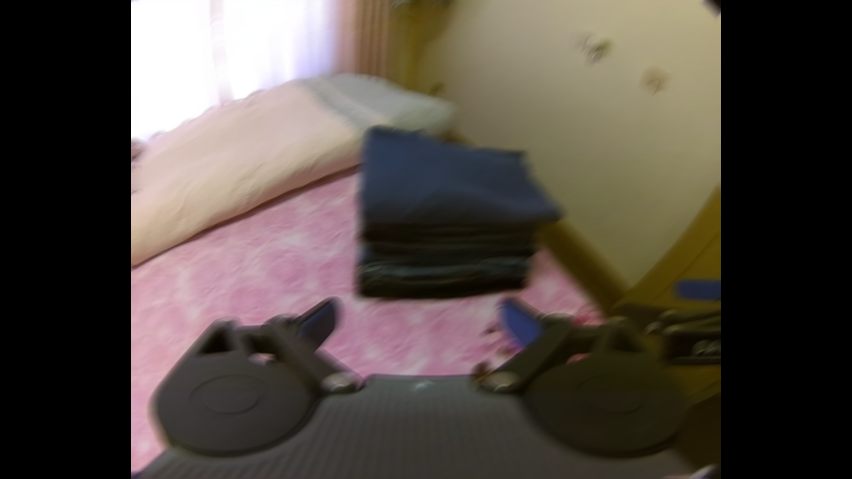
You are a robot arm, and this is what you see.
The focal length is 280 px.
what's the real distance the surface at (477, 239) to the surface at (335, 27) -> 1689 mm
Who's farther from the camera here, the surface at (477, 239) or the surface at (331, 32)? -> The surface at (331, 32)
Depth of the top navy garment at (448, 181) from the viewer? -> 426 mm
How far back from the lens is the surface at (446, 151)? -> 475 mm
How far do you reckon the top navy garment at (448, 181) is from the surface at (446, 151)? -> 81 mm
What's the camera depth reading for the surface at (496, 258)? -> 474 mm
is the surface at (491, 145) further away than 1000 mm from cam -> Yes
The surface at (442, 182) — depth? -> 422 mm
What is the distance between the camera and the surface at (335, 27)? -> 1274 mm
